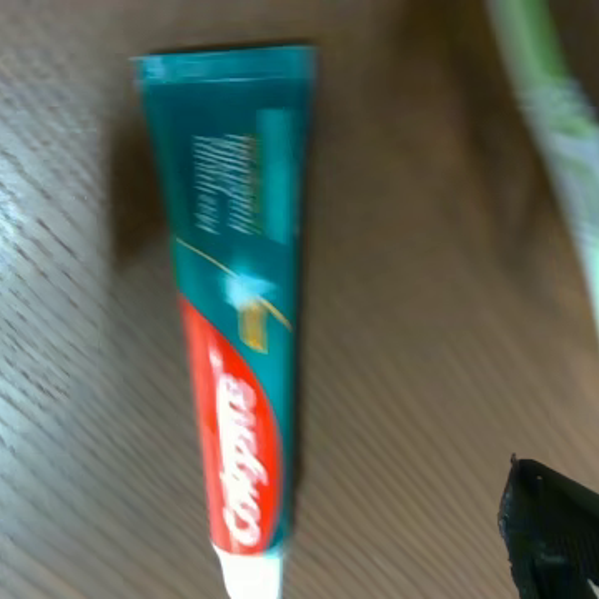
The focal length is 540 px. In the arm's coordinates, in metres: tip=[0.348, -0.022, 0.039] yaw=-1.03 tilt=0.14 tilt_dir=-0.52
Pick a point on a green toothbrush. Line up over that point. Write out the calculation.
Green toothbrush: at (588, 233)
Where the gripper would land: (211, 387)
Error right in the image: about 0.097 m
Error up in the image: about 0.032 m
Image right, in the arm's axes = (cos(yaw), sin(yaw)) = (cos(-1.03), sin(-1.03)) = (0.515, -0.857)
Image up, in the arm's axes = (-sin(yaw), cos(yaw)) = (0.857, 0.515)
Move = error right * image right + error up * image up = 0.097 * (0.515, -0.857) + 0.032 * (0.857, 0.515) = (0.077, -0.067) m
Target = tip + move = (0.348, -0.022) + (0.077, -0.067) = (0.425, -0.089) m
Distance to move = sqrt(0.077^2 + (-0.067)^2) = 0.102 m
Lined up before the move (within 0.02 m)? 0.102 >= 0.02, so no
